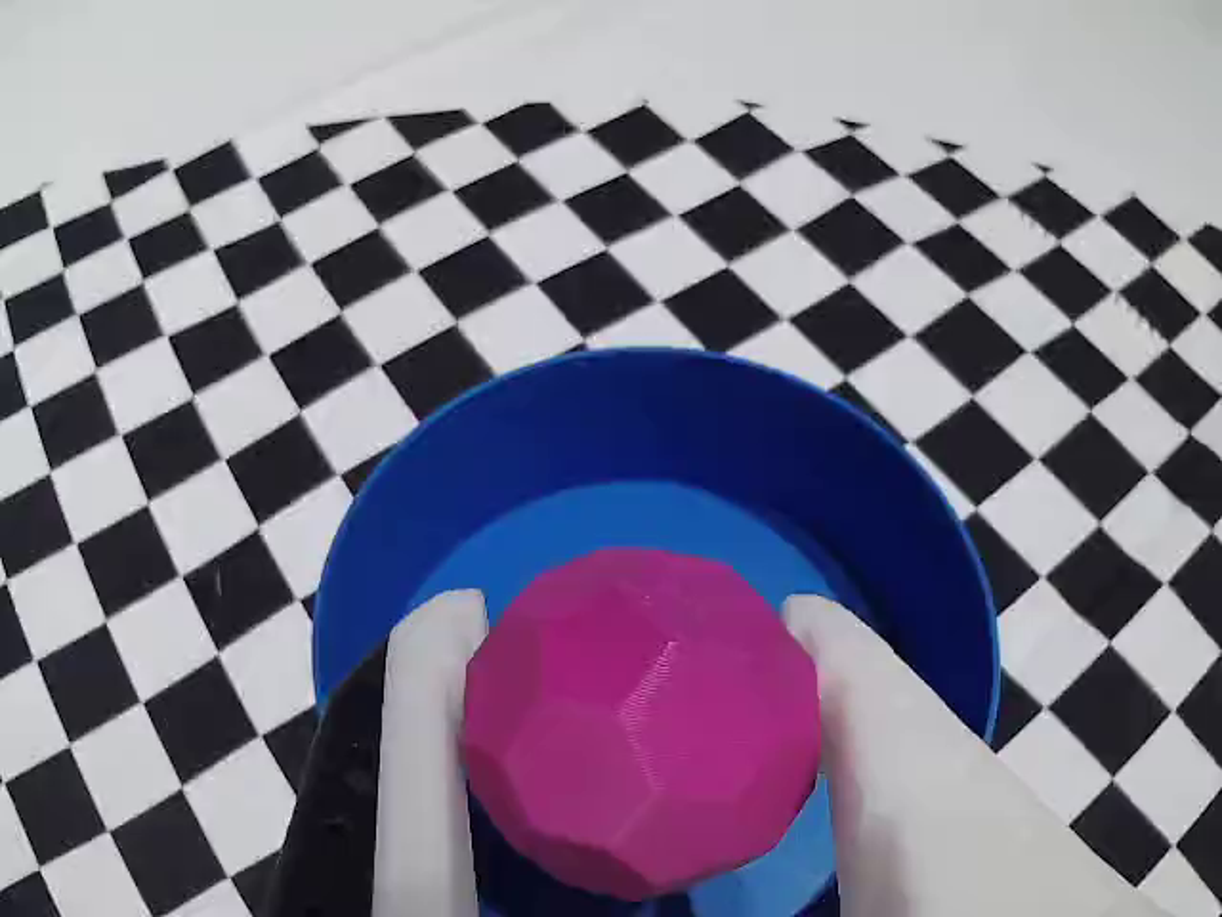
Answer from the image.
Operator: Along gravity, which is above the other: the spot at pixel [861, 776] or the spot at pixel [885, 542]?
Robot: The spot at pixel [861, 776] is higher.
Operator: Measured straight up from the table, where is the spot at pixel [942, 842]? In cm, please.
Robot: It's 9.7 centimetres up.
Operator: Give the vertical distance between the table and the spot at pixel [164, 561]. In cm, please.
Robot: Its height is 0.0 centimetres.
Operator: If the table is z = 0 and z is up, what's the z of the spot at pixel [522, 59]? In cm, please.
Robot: It's 0.0 centimetres up.
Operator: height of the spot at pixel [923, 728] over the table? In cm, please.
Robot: It's 8.9 centimetres up.
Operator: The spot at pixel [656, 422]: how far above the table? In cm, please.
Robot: Its height is 1.9 centimetres.
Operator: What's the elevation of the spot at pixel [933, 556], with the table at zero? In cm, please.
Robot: It's 3.0 centimetres up.
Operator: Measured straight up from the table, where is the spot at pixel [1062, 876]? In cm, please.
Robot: Its height is 10.2 centimetres.
